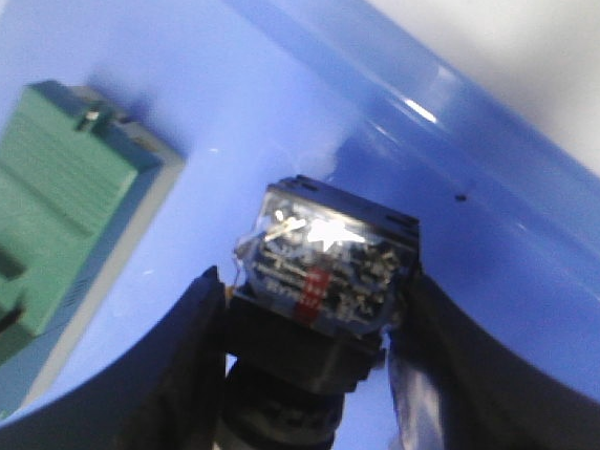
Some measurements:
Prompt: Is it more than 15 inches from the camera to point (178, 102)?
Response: No

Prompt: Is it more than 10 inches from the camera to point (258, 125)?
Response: No

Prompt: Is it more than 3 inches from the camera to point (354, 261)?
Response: Yes

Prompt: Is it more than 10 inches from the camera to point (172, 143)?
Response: No

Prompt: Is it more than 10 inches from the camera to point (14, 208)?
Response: No

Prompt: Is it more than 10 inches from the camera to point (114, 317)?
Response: No

